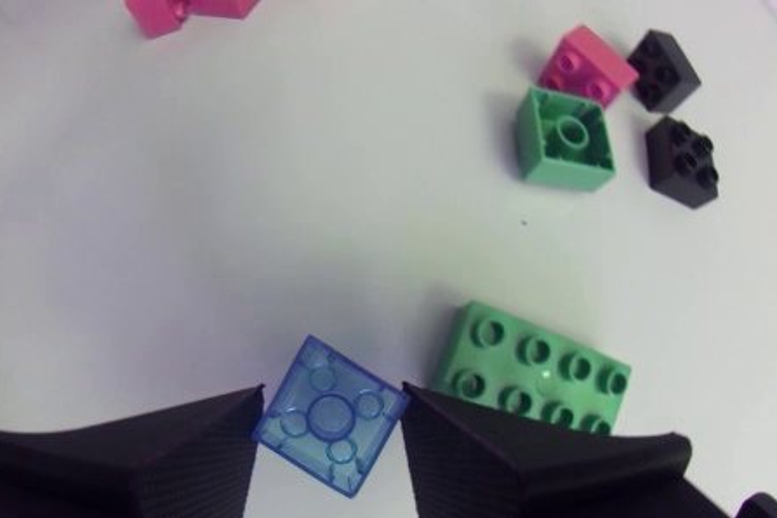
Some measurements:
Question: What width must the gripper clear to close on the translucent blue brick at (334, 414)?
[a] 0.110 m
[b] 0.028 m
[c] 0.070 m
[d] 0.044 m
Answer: [b] 0.028 m

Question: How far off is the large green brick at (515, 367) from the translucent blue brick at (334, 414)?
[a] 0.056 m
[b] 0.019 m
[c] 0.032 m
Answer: [a] 0.056 m

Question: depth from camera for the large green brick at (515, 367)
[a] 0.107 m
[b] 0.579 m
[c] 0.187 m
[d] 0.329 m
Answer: [a] 0.107 m

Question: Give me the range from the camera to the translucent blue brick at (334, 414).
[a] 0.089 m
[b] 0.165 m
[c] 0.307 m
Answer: [a] 0.089 m

